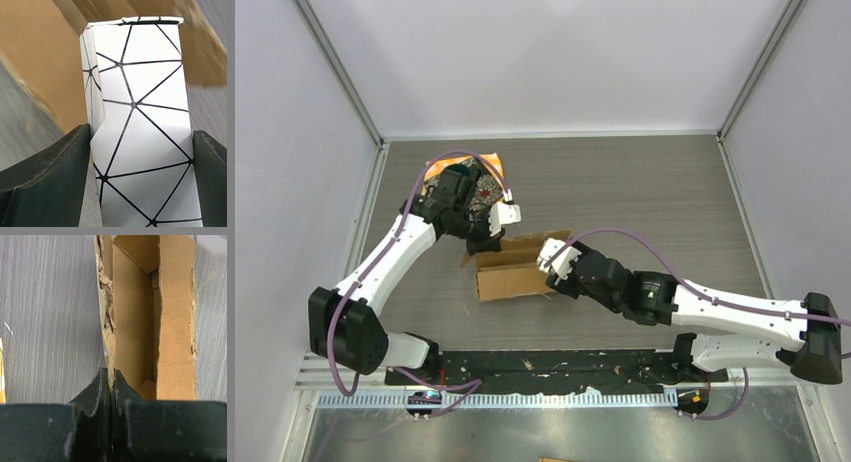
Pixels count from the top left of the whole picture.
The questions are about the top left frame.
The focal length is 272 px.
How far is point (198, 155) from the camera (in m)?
0.127
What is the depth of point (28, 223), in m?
0.068
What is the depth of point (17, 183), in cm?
7.3
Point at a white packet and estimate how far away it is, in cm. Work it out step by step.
Position in the image: (140, 85)
Opposite edges: (91, 151), (191, 140)
Size in pixels = √((191 - 91)² + (151 - 140)²) = 101 px
Physical size ≈ 5.0 cm
Depth = focal length · physical size / size in pixels = 272 · 5.0 / 101 = 13.5 cm
